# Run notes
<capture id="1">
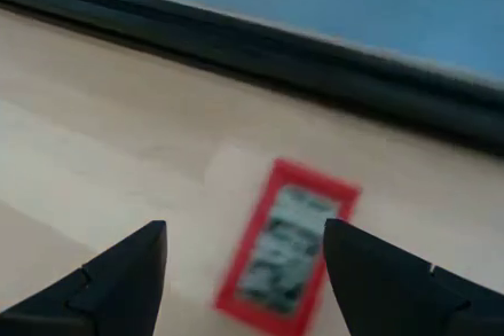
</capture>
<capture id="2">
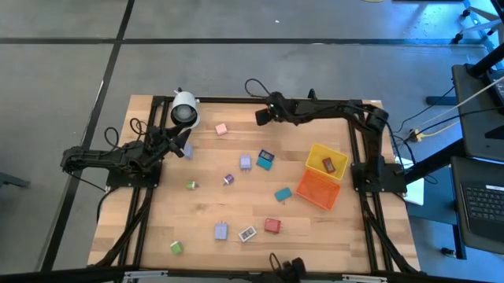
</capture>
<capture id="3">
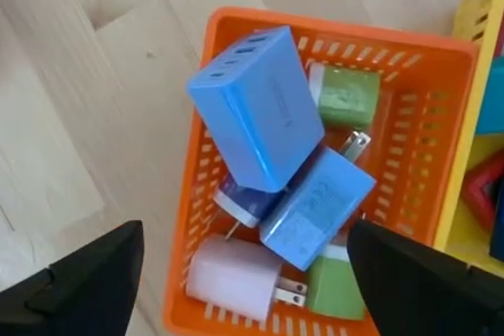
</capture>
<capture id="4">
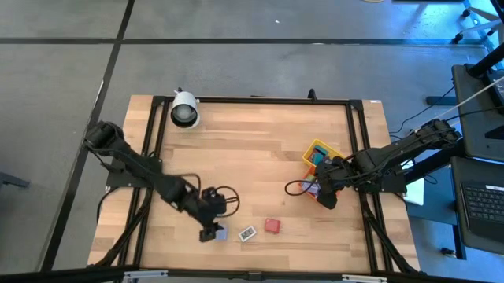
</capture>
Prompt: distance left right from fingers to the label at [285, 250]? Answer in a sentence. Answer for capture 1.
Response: Laterally, the label at [285, 250] lies away from the gripper tips by 0.7 inches to the right.

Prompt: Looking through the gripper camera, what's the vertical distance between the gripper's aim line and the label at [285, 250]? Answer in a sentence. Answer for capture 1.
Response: The up/down offset of the label at [285, 250] from the tool axis, in the gripper's own frame, is 0.9 inches down.

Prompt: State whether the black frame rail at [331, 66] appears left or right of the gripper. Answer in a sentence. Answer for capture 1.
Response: Relative to my fingers, the black frame rail at [331, 66] is on my right.

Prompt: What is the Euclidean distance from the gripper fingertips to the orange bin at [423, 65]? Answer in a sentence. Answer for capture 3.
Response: The separation between the fingertips and the orange bin at [423, 65] measures 4.7 inches.

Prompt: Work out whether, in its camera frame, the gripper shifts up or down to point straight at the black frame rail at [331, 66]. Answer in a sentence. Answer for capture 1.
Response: For the fingers to point right at the black frame rail at [331, 66], the wrist-cam view says move up.

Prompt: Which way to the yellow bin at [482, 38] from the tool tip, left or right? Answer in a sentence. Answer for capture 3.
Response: To bring the tool in line with the yellow bin at [482, 38], nudge it right.

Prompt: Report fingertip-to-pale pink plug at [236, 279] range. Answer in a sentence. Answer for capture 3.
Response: The Euclidean distance from the gripper fingertips to the pale pink plug at [236, 279] is 3.1 inches.

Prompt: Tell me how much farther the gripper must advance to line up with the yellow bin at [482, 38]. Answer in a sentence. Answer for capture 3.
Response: Measured along the approach axis, the fingertips are short of the yellow bin at [482, 38] by 2.3 inches.

